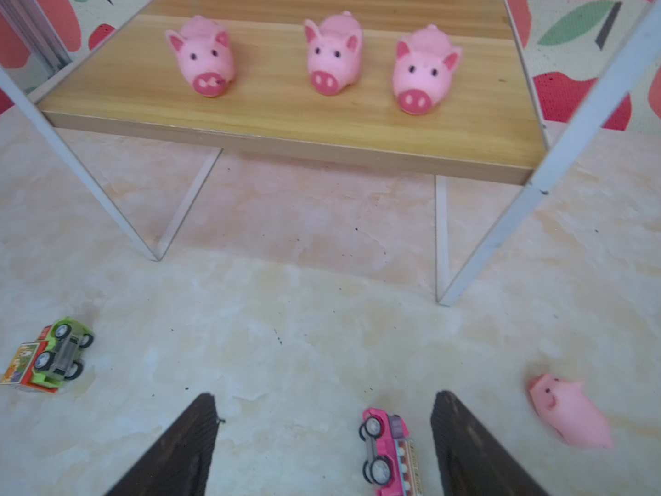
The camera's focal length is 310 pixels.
Query: Who's farther from the camera here, the shelves at (x=285, y=112) or the pink truck at (x=387, y=451)? Use a full sentence.
Result: Of the two, the shelves at (x=285, y=112) and the pink truck at (x=387, y=451), the farther is the pink truck.
Query: Looking at this photo, what's the depth of the bench at (x=293, y=141)? Tell me briefly.
Result: The depth of the bench at (x=293, y=141) is 6.5 inches.
Query: Looking at this photo, what's the depth of the spot at (x=55, y=226)? Use a full sentence.
Result: The estimated depth of the spot at (x=55, y=226) from the camera is 13.2 inches.
Query: how far away is the spot at (x=502, y=91) from the camera in this shot
Use a full sentence.
Result: The camera is separated from the spot at (x=502, y=91) by 7.2 inches.
Query: Tell me how far into the scene the spot at (x=132, y=482) sits, measured from the camera. Use a full sentence.
Result: The photo places the spot at (x=132, y=482) at a depth of 2.6 inches.
Query: how far is it the pink truck at (x=387, y=451) to the shelves at (x=285, y=112)
Use a full sentence.
Result: The Euclidean distance from the pink truck at (x=387, y=451) to the shelves at (x=285, y=112) measures 8.2 inches.
Query: Give the depth of the spot at (x=155, y=476) relative to the camera. Tell me briefly.
Result: The depth at the spot at (x=155, y=476) is 2.7 inches.
Query: distance camera the spot at (x=427, y=215)
Tell me briefly.
Result: The spot at (x=427, y=215) sits 13.5 inches from the camera.
